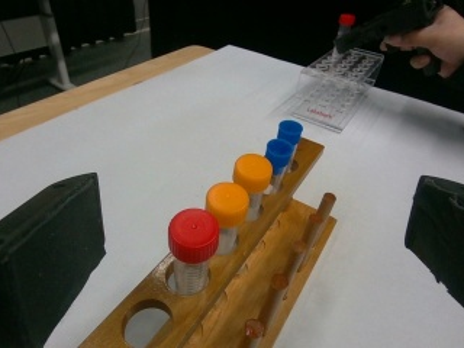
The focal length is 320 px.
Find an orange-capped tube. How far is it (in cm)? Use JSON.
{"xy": [228, 196], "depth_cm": 15.0}
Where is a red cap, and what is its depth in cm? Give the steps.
Location: (193, 224)
Endpoints: (193, 209), (193, 263)
Size in pixels = 263 − 209 = 54 px
Real size ≈ 2.2 cm
Distance = focal length × real size / size in pixels = 320 × 2.2 / 54 = 13.0 cm
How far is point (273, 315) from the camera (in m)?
0.190
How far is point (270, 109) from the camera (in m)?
0.492
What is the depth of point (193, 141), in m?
0.408
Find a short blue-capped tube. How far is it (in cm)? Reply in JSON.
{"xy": [279, 151], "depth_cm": 19.8}
